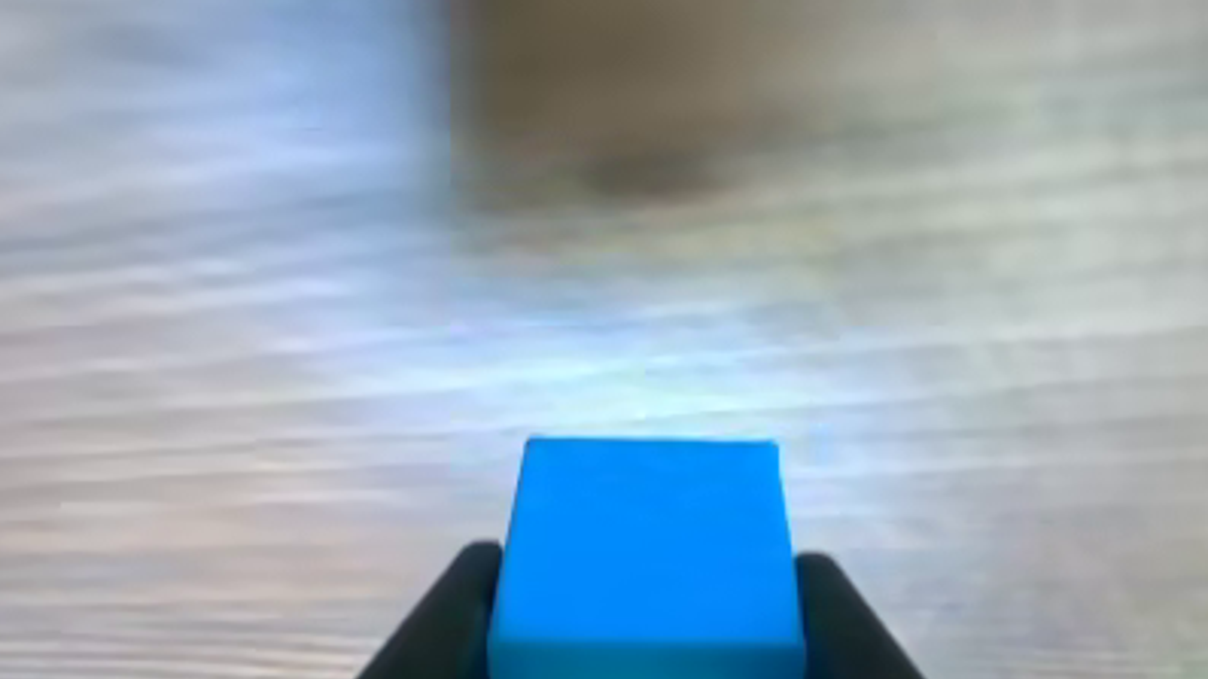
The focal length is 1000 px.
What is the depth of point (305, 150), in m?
0.133
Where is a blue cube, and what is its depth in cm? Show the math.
Pixel: (649, 653)
Edges: (491, 632), (802, 638)
Apparent size = √((802 - 491)² + (638 - 632)²) = 311 px
Actual size ≈ 2.4 cm
Depth = focal length × actual size / apparent size = 1000 × 2.4 / 311 = 7.7 cm
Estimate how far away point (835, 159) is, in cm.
13.2
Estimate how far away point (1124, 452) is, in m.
0.156
